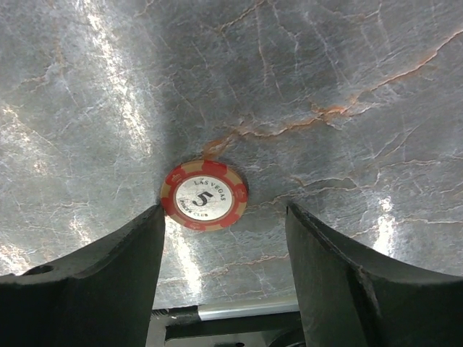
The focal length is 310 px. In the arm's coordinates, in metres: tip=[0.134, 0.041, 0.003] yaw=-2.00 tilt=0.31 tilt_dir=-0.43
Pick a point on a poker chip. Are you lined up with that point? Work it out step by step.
Poker chip: pixel (205, 194)
Going straight down, the gripper lands at: (224, 209)
Gap right in the image ≈ -0.009 m
Gap up in the image ≈ 0.009 m
Image right, in the arm's axes = (cos(yaw), sin(yaw)) = (cos(-2.00), sin(-2.00)) = (-0.416, -0.909)
Image up, in the arm's axes = (-sin(yaw), cos(yaw)) = (0.909, -0.416)
Move = gap right · image right + gap up · image up = -0.009 · (-0.416, -0.909) + 0.009 · (0.909, -0.416) = (0.012, 0.004) m
Target = tip + move = (0.134, 0.041) + (0.012, 0.004) = (0.146, 0.045) m
Distance to move = √(0.012² + 0.004²) = 0.013 m
Lined up (within 0.02 m)? 0.013 < 0.02, so yes
